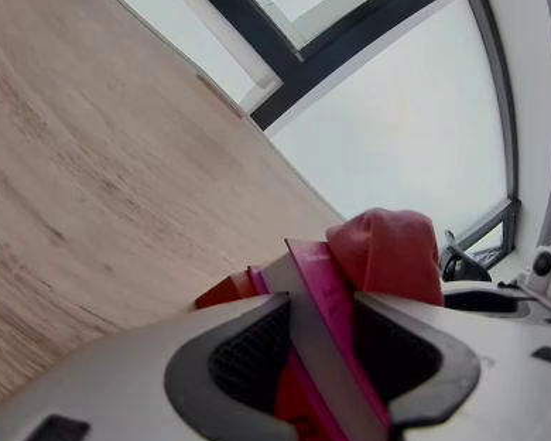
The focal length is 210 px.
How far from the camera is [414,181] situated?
93.7cm

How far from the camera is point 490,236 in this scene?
4.205ft

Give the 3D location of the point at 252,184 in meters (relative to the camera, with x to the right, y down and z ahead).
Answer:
(-0.031, -0.046, 0.277)

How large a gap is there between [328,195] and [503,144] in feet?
3.75

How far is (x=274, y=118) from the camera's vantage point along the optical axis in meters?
0.68

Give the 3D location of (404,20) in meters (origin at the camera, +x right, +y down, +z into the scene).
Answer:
(0.438, -0.720, 0.472)

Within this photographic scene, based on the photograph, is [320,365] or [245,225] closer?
[320,365]

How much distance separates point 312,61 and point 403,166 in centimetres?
65.4

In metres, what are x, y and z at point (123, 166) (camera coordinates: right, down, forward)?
(-0.112, -0.035, 0.141)

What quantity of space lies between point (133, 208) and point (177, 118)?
0.15 metres

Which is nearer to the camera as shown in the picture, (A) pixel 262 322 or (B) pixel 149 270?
(A) pixel 262 322

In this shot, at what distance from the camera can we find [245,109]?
0.70m

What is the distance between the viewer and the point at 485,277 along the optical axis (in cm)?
48.7

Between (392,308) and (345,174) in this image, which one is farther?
(345,174)

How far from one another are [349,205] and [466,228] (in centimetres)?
103.0

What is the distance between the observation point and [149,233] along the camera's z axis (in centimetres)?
13.1

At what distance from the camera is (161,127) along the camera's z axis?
197 mm

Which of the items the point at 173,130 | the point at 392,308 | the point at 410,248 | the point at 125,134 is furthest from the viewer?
the point at 173,130

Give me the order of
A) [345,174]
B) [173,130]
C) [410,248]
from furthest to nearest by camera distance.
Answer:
[345,174], [173,130], [410,248]

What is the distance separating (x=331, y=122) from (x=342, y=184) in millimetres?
304

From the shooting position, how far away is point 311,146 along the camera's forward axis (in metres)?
0.84

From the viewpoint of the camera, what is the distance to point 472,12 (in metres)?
0.39

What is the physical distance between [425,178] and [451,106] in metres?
0.39
